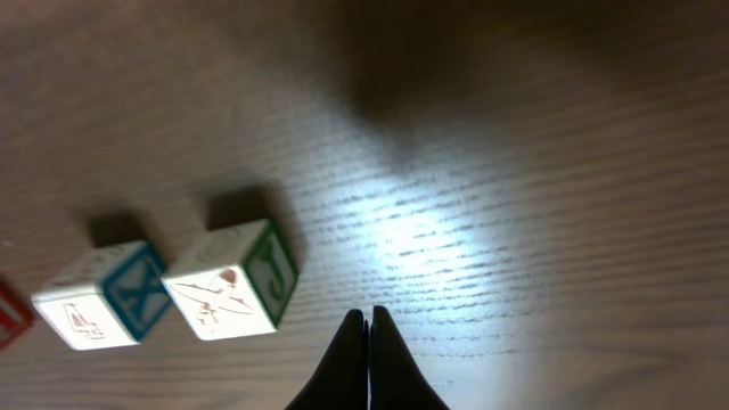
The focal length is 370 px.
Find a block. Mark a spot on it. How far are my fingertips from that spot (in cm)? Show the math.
Where the fingertips would meet: at (360, 339), depth ≈ 9.5 cm
Block: at (231, 279), depth ≈ 11.6 cm
Forward = object depth - fingertip depth = 11.6 - 9.5 = 2.1 cm
Right of the fingertips ≈ -4.0 cm
Down from the fingertips ≈ -1.1 cm
Straight-line distance = √(forward² + right² + down²) = √(2.1² + (-4.0)² + (-1.1)²) = 4.6 cm
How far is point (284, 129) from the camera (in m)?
0.122
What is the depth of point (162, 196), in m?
0.142
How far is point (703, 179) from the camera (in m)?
0.110
